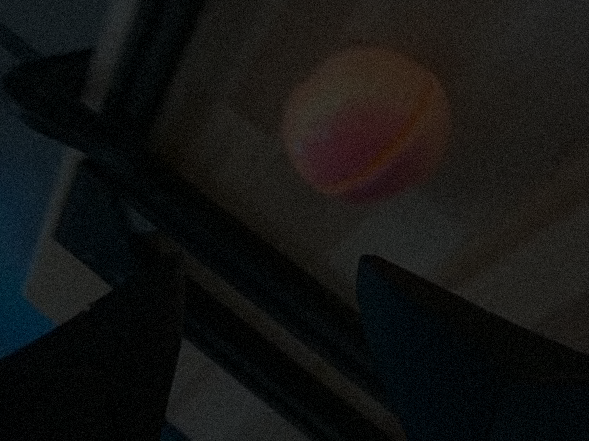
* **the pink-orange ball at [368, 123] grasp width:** 0.060 m
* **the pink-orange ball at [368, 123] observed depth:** 0.159 m
